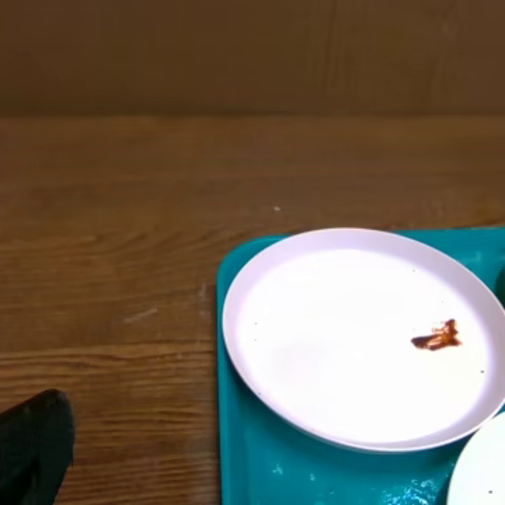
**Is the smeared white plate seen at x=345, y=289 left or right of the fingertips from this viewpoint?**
right

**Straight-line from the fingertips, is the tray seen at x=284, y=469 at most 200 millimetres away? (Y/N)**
Y

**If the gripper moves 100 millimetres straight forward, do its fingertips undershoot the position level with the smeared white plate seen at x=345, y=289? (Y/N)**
Y

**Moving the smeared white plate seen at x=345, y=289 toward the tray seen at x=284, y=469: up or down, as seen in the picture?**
down

